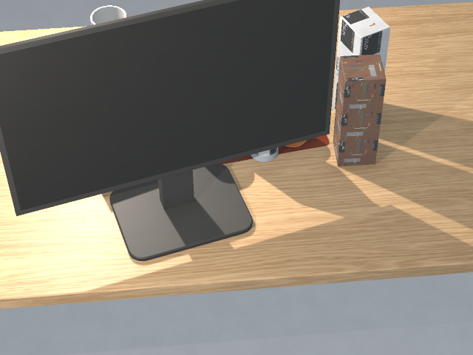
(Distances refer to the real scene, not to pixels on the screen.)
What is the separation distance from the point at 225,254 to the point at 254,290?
38.73 inches

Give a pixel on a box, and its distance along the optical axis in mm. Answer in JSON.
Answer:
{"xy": [358, 109], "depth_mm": 1772}

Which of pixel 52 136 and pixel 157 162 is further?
pixel 157 162

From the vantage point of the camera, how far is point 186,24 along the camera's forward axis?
1507mm

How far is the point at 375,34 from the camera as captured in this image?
1788mm

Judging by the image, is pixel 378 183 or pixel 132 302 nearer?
pixel 378 183

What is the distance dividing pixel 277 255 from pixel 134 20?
48.9 centimetres

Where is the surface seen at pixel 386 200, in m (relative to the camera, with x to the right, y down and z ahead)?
(0.263, 0.039, 1.816)

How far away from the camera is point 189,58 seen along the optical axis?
155.4 centimetres

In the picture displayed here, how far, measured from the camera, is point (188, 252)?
1.739 metres

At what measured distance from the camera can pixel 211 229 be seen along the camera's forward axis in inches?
69.29

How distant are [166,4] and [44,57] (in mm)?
2117

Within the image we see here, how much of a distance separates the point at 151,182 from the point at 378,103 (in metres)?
0.420

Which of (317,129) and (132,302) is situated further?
(132,302)

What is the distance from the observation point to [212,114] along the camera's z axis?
5.426 feet

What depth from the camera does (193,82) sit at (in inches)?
62.66

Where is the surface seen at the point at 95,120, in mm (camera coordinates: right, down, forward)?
(-214, -86, 1578)

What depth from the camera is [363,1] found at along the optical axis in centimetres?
353.7
